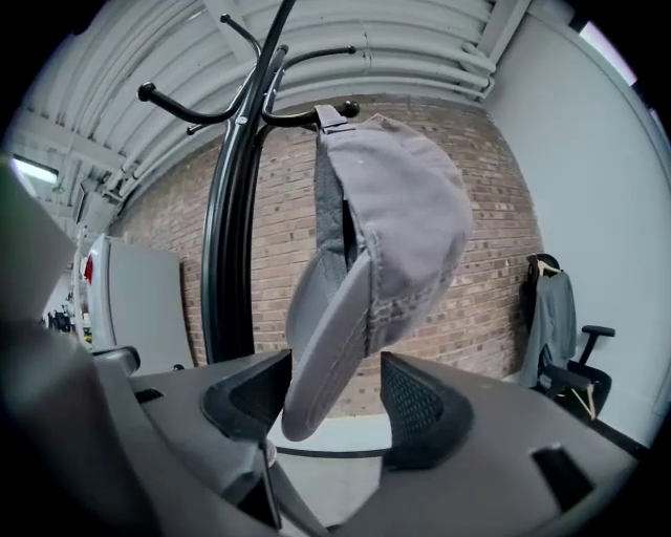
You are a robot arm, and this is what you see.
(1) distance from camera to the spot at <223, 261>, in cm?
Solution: approximately 11.1 centimetres
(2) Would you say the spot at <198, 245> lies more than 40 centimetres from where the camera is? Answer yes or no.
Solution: yes
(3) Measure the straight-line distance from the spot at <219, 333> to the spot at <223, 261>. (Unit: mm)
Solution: approximately 57 millimetres
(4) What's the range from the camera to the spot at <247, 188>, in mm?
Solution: approximately 132 millimetres
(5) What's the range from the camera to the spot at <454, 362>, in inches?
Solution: approximately 27.8 inches
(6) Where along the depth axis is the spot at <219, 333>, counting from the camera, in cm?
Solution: approximately 10.5 centimetres
